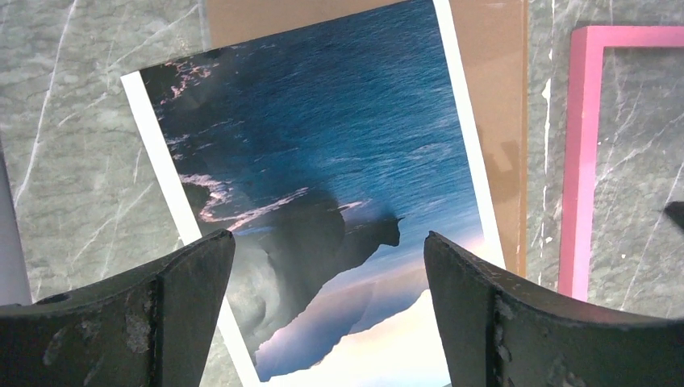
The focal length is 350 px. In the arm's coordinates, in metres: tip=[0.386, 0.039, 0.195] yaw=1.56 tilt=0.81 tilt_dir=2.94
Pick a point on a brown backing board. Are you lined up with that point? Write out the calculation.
Brown backing board: at (490, 23)
Spot straight below the gripper: (296, 195)
Gap right in the image ≈ 0.187 m
Gap up in the image ≈ 0.168 m
Image right, in the arm's axes = (cos(yaw), sin(yaw)) = (cos(1.56), sin(1.56)) = (0.011, 1.000)
Image up, in the arm's axes = (-sin(yaw), cos(yaw)) = (-1.000, 0.011)
Move = gap right × image right + gap up × image up = 0.187 × (0.011, 1.000) + 0.168 × (-1.000, 0.011) = (-0.166, 0.189) m
Target = tip + move = (0.386, 0.039) + (-0.166, 0.189) = (0.220, 0.228) m
Distance to move = √((-0.166)² + 0.189²) = 0.252 m
Lined up (within 0.02 m)? 0.252 ≥ 0.02, so no
